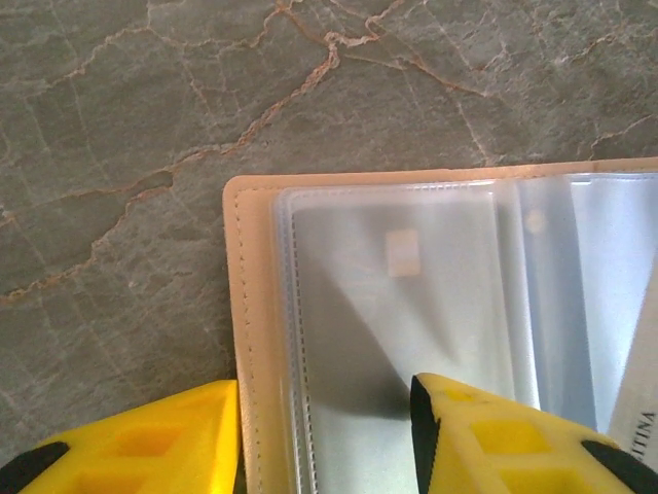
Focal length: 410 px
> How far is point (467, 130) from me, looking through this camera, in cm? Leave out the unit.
11.1
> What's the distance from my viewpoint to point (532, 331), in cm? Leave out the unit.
10.7
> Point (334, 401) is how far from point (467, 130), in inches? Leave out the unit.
3.1
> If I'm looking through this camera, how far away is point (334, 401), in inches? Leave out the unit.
3.8
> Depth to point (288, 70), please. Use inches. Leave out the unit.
4.1
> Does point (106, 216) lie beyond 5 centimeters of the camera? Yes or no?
yes
